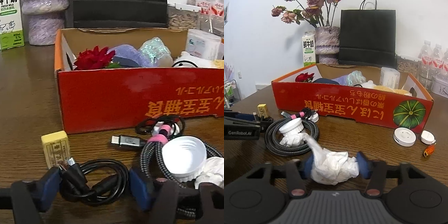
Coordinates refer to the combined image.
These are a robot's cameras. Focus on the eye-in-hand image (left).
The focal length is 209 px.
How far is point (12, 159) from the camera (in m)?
0.19
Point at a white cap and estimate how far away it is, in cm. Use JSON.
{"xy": [185, 155], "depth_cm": 15.7}
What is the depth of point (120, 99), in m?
0.20
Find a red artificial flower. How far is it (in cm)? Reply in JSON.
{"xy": [94, 58], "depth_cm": 23.8}
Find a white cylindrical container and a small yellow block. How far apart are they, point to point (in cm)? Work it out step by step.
White cylindrical container: pixel (203, 44), depth ~ 30.2 cm
Small yellow block: pixel (57, 148), depth ~ 16.7 cm
Difference across the image ~ 26.3 cm
Depth difference = 30.2 - 16.7 = 13.5 cm
Straight-line distance = sqrt(difference across the image**2 + depth difference**2) = sqrt(26.3**2 + 13.5**2) = 29.6 cm
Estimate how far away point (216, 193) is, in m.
0.08
